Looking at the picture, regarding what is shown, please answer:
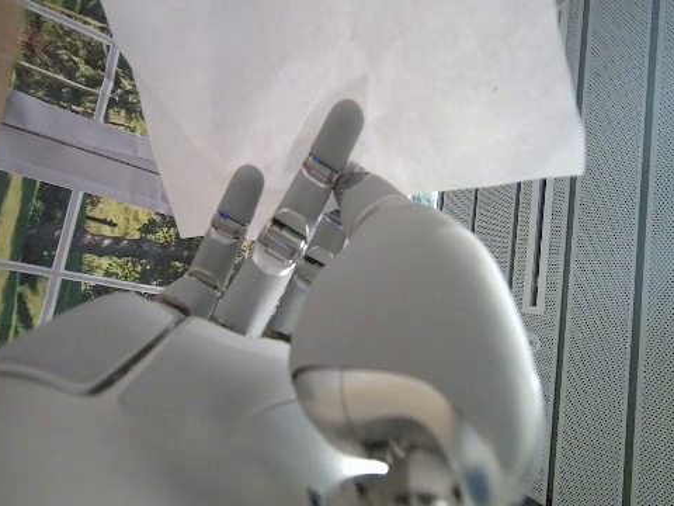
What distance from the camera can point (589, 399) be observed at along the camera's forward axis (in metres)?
1.09

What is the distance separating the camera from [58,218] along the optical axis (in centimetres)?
44.5

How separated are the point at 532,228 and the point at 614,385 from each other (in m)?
0.58

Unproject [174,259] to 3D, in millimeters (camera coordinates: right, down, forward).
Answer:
(-277, 11, 521)

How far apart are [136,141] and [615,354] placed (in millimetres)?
1449

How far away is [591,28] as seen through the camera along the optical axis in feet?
4.20

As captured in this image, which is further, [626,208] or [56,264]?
[626,208]

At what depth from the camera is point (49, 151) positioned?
44.0 centimetres

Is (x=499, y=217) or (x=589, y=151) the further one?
(x=499, y=217)

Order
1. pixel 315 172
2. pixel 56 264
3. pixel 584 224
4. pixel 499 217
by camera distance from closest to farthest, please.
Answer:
pixel 315 172 → pixel 56 264 → pixel 584 224 → pixel 499 217

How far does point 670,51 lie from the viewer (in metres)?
1.09

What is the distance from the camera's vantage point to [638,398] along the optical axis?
3.286ft

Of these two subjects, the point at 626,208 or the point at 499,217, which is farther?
the point at 499,217

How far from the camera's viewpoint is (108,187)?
475 mm

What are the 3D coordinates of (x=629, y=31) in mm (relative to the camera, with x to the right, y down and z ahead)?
(1046, -729, 1181)

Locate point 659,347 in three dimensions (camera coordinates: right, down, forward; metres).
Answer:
(0.990, 0.272, 0.988)

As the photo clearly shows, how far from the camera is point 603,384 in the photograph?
106.9 cm

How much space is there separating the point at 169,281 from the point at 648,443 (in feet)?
4.58

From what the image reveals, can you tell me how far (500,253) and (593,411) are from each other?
0.61 meters

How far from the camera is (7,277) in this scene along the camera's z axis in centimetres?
41.6

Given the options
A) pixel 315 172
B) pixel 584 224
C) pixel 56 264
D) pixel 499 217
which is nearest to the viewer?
pixel 315 172

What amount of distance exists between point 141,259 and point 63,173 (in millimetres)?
151

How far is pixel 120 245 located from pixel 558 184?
1.47 m
